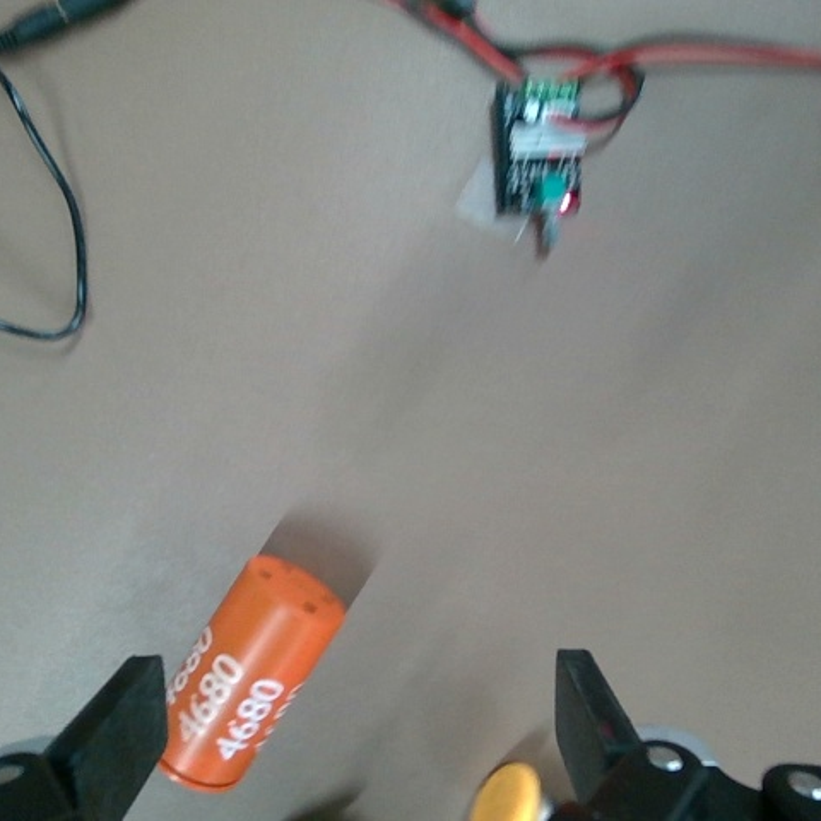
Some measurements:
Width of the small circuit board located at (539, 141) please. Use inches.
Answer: About 1.4in
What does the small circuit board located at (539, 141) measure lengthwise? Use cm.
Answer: About 5.8cm
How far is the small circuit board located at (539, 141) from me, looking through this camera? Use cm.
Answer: About 26.4cm
